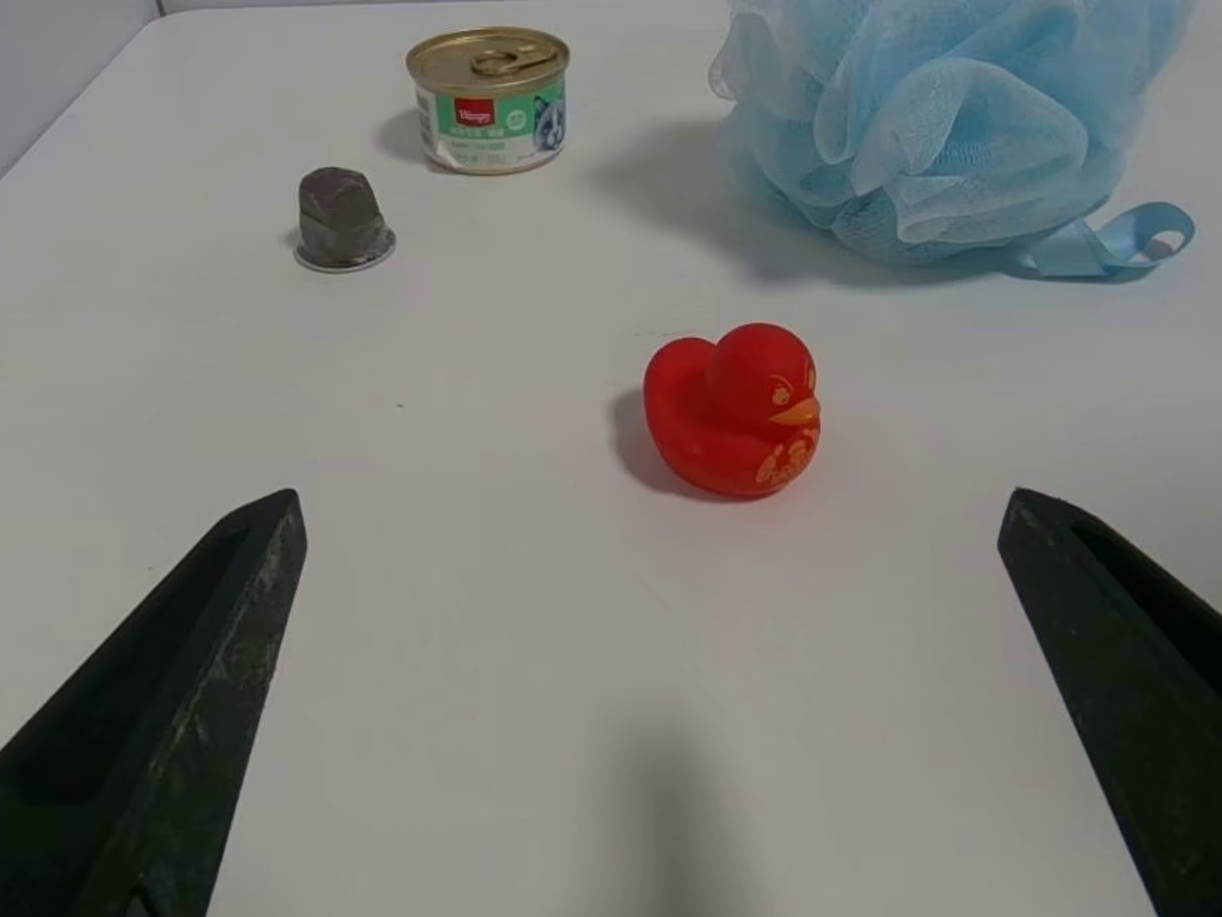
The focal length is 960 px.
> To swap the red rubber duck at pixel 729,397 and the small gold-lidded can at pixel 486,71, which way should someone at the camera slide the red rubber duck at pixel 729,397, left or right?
left
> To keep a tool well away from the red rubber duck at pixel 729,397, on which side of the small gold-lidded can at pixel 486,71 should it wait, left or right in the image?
left
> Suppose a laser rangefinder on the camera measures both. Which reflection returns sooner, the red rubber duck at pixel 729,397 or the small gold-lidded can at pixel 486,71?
the red rubber duck
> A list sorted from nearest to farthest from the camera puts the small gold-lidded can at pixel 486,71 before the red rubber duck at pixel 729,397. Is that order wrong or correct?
wrong
